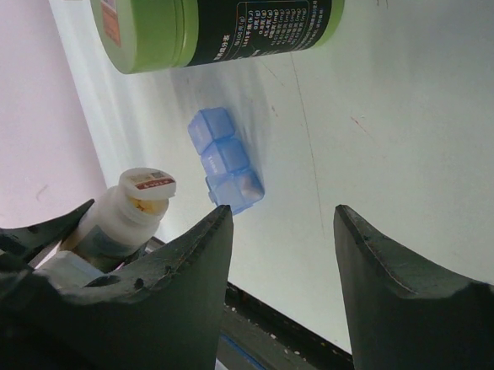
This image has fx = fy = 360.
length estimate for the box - 86 mm
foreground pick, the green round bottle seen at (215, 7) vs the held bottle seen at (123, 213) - the green round bottle
